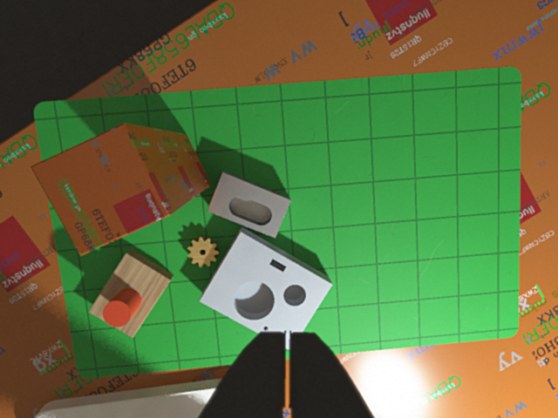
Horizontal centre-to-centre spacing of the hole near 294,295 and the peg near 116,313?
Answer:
0.169 m
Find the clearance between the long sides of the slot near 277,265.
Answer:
0.007 m
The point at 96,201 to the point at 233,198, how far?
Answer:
0.179 m
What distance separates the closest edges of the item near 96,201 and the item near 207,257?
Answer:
0.043 m
